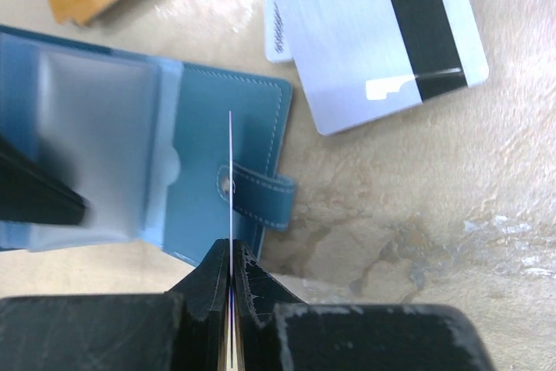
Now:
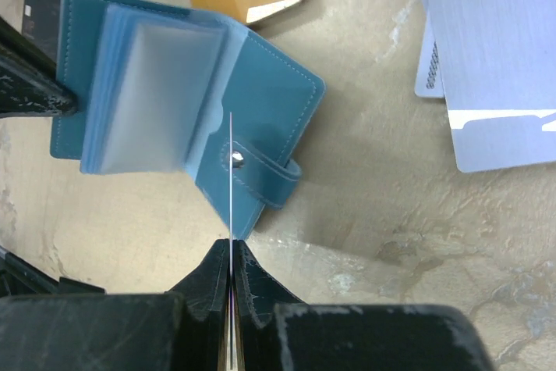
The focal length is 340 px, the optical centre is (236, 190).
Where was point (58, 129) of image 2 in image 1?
moved
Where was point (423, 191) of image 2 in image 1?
[300, 161]
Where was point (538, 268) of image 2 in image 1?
[411, 220]
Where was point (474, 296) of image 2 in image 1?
[363, 258]
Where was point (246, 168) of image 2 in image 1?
moved
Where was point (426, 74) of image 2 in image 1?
[273, 37]
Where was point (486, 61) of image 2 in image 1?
[323, 16]
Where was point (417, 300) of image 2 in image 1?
[314, 272]
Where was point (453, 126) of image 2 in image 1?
[306, 89]
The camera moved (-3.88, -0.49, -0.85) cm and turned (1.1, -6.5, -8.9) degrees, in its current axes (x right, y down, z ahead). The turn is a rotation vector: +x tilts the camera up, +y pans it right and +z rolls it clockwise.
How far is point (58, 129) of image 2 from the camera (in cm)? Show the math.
Match in image 1: it moved, so can't triangulate
Depth by eye ≈ 17.7 cm
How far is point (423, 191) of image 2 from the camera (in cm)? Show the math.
Match in image 1: (300, 161)
Lens distortion: small
Corrected for the turn = (300, 161) rotated by (-1.1, 6.5, 8.9) degrees = (344, 180)
Disparity in x = 344 − 423 = -79 px
Pixels from centre = 344 − 236 = 108 px
Depth = (focal length × move right − pixels from centre × move ahead) / disparity = (340 × (-3.88) − 108 × (-0.85)) / (-79) = (-1319.2 − (-91.8)) / (-79) = -1227.4 / (-79) = 15.5 cm
